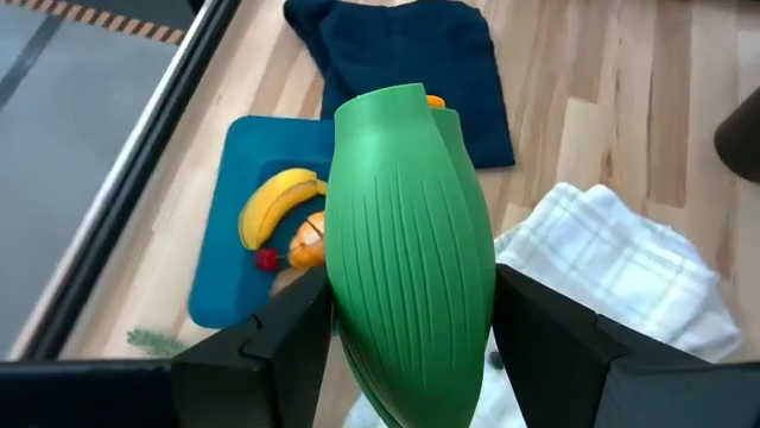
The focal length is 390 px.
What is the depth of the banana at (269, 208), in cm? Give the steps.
Physical span ≈ 9.0 cm
Opposite edges: (239, 233), (314, 172)
Span in the image = √((314 − 239)² + (233 − 172)²) = 97 px
Depth = focal length × physical span / span in the image = 390 × 9.0 / 97 = 36.2 cm
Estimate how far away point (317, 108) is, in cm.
42.8
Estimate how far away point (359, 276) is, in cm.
8.6
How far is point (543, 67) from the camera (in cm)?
44.6
